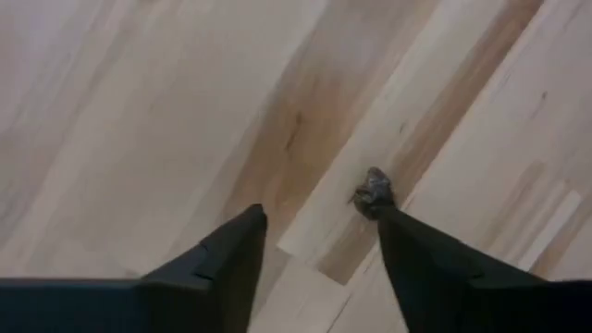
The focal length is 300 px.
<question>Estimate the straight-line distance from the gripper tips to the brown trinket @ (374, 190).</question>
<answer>5.2 centimetres.</answer>
